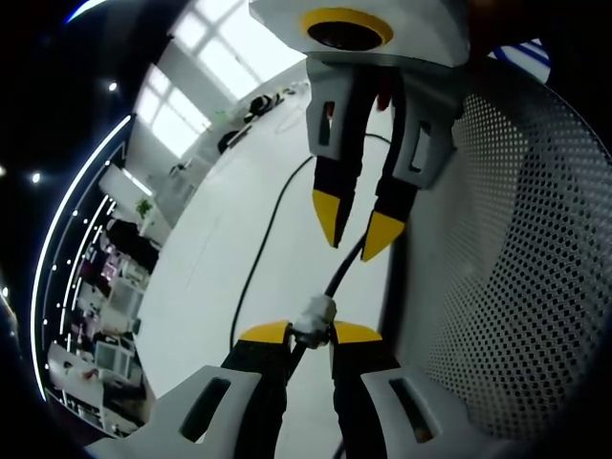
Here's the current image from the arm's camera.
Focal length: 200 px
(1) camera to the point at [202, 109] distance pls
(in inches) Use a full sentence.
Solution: The z-distance from the camera to the point at [202, 109] is 97.4 inches.
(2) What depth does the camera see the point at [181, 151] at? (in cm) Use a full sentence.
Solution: The z-distance from the camera to the point at [181, 151] is 331.9 centimeters.
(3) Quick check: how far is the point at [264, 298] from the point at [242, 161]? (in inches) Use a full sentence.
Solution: The vector from the point at [264, 298] to the point at [242, 161] has a length of 29.2 inches.
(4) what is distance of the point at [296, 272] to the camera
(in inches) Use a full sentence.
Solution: Looking through the camera, the point at [296, 272] is about 13.4 inches away.
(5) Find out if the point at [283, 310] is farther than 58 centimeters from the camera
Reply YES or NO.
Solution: NO
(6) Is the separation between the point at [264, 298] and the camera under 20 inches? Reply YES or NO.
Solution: YES
